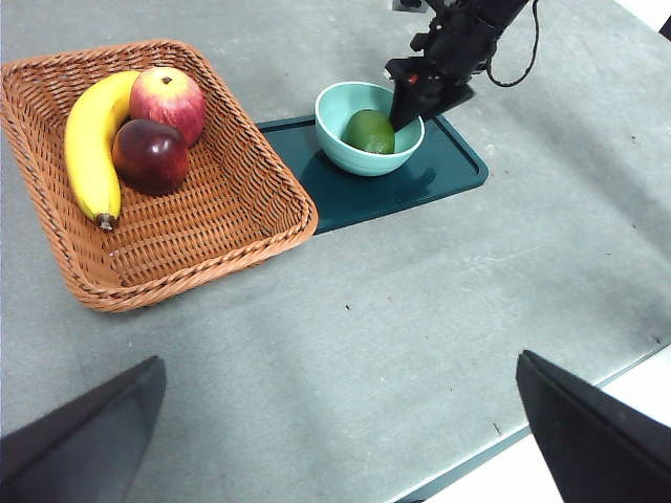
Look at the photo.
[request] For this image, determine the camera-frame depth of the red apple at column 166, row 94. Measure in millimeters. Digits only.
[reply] 430
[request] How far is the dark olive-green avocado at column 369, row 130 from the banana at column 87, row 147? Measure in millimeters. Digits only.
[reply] 269
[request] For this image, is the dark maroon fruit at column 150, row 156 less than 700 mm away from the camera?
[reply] Yes
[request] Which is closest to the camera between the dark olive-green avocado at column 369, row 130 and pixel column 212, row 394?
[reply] pixel column 212, row 394
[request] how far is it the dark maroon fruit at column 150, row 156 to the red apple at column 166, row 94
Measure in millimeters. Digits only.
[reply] 65
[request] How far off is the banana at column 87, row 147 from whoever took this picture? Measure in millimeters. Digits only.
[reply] 407
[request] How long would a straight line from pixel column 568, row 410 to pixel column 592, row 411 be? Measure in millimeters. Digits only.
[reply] 8
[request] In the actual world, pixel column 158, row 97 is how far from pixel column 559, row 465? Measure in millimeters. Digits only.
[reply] 429
